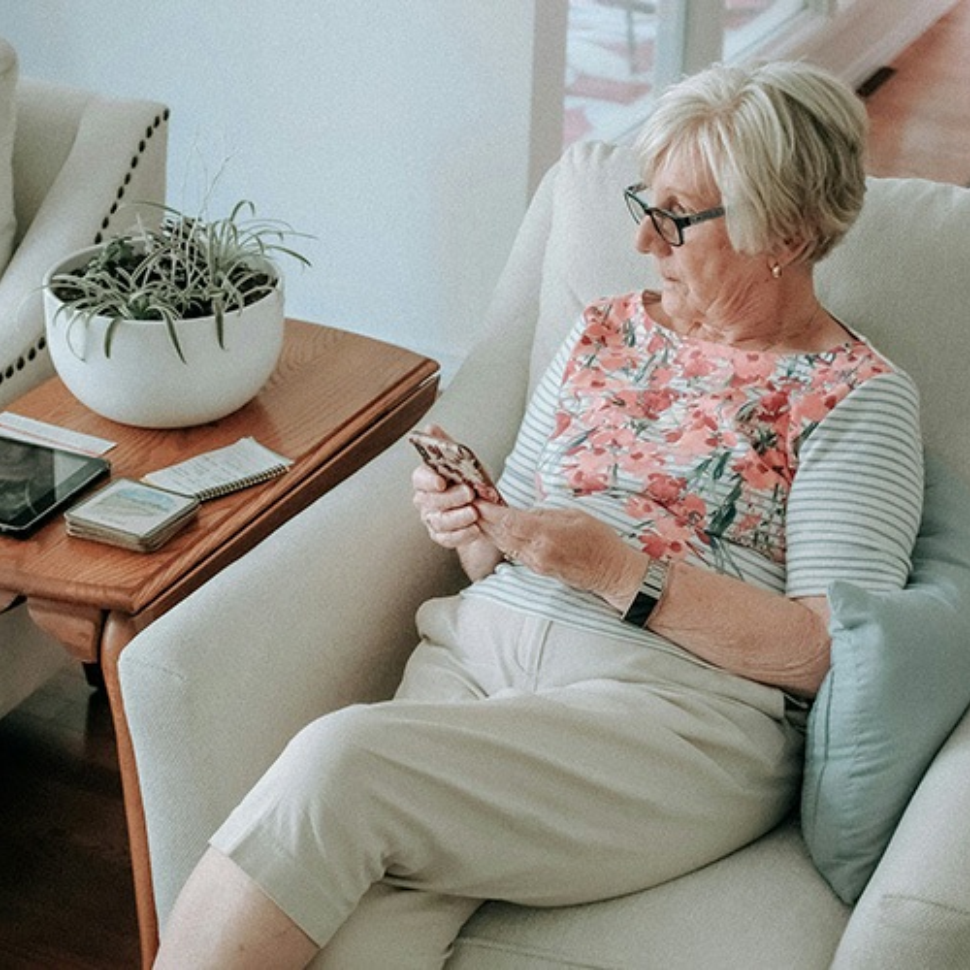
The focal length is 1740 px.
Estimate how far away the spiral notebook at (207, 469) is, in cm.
190.6
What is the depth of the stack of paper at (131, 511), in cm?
178.8
